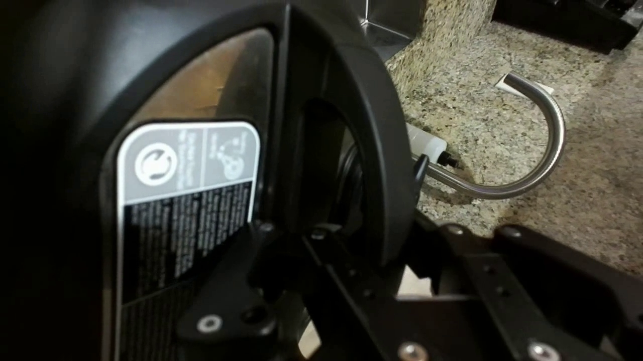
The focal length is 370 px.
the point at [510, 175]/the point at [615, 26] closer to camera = The point at [510, 175]
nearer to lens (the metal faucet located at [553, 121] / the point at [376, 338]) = The point at [376, 338]
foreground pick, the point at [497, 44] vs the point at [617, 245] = The point at [617, 245]
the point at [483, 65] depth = 36.1 in
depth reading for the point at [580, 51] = 36.9 in
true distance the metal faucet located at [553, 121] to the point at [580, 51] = 20.9 in
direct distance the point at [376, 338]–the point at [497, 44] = 42.3 in
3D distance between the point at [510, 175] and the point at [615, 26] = 21.3 in
